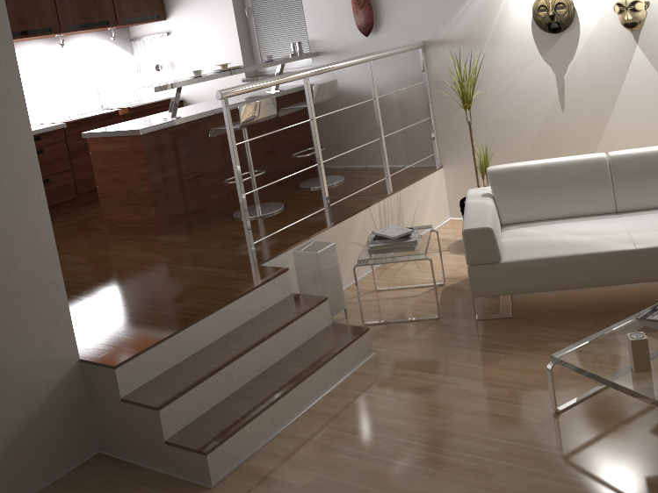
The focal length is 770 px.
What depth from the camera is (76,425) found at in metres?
3.77

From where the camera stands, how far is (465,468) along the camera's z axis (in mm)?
3199

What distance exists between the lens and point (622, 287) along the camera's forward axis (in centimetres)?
453

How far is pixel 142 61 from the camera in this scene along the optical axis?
316 inches

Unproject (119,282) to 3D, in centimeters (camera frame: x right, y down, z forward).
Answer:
(-125, 20, 478)

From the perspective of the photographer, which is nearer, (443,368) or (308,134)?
(443,368)

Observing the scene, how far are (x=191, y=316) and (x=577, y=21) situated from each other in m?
3.34

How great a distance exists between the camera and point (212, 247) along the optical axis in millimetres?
5151

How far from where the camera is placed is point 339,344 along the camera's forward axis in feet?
13.5

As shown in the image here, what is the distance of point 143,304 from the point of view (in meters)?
4.31

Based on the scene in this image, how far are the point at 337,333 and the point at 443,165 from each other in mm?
2504

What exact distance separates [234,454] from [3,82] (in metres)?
1.87

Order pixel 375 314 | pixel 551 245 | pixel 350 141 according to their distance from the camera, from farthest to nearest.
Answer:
pixel 350 141, pixel 375 314, pixel 551 245

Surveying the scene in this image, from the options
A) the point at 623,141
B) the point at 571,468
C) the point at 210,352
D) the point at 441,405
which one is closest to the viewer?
the point at 571,468

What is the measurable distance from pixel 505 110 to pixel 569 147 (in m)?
0.56

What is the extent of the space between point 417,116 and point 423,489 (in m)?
3.75

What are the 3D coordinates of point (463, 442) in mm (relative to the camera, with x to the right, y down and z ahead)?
(559, 796, 3368)

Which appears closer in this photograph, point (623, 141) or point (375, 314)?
point (375, 314)

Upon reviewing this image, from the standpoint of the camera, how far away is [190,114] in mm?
5879

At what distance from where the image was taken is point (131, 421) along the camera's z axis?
3.64 metres

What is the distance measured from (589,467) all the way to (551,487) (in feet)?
0.59

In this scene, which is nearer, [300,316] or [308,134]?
[300,316]

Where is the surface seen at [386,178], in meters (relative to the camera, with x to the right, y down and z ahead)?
(0.43, -0.50, 5.73)
